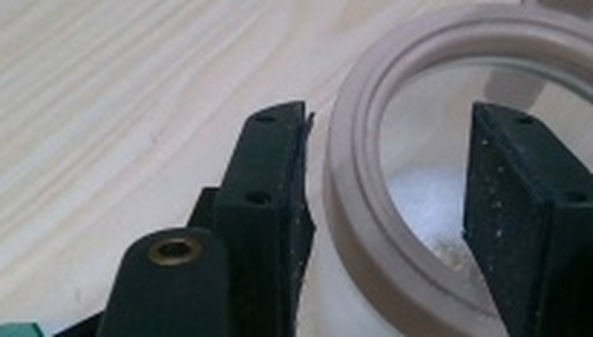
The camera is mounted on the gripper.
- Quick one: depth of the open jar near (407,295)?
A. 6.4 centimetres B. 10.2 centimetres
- B.
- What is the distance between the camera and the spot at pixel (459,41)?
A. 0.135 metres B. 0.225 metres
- A.
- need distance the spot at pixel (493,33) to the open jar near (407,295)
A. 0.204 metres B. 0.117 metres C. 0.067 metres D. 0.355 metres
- C.
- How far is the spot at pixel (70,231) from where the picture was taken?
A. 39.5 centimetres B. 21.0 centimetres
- B.
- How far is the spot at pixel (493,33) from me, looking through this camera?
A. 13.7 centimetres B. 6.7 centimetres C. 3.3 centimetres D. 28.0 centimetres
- A.
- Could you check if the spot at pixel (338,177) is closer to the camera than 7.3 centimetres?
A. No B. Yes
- A.
